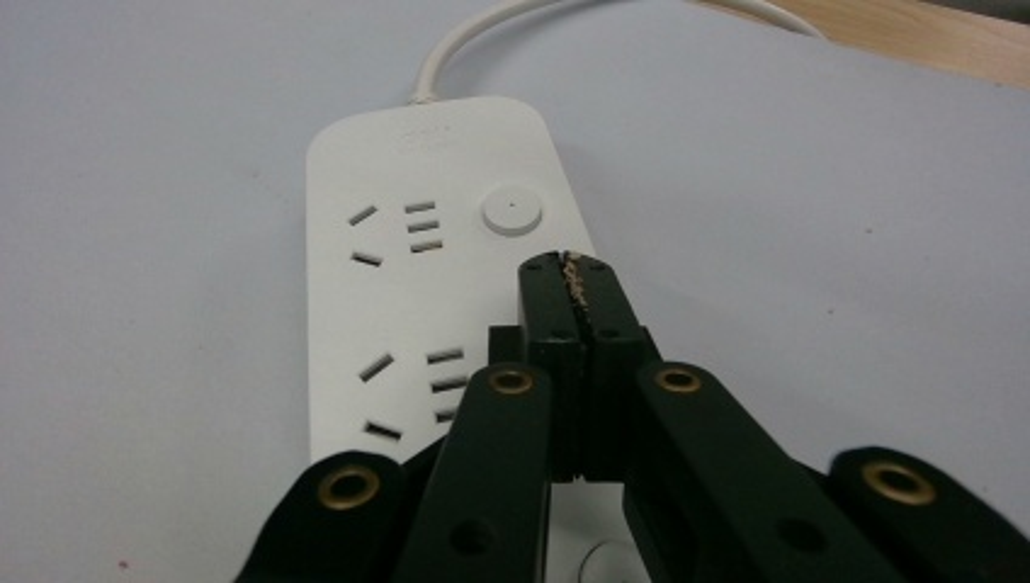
What is the true 3D distance from the round button located at <513, 207> to the white power strip located at <440, 200>? 0.019 metres
Determine whether the round button located at <513, 207> is narrower than 0.04 metres. Yes
What distance separates the round button located at <513, 207> from the camera? 0.131 metres
